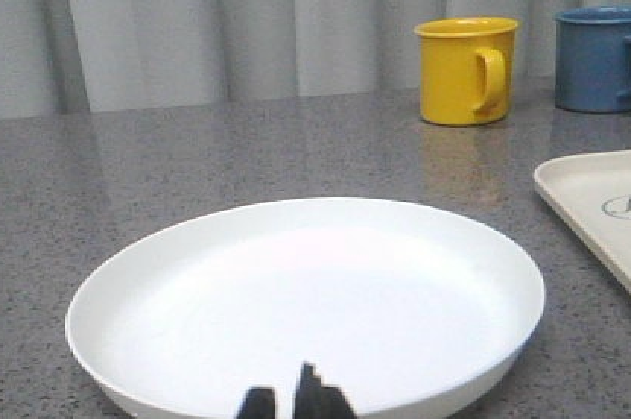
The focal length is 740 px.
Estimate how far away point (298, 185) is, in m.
0.470
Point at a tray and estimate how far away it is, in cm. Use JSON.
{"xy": [412, 304], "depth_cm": 31.0}
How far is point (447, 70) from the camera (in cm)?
54.8
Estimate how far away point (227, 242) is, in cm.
36.8
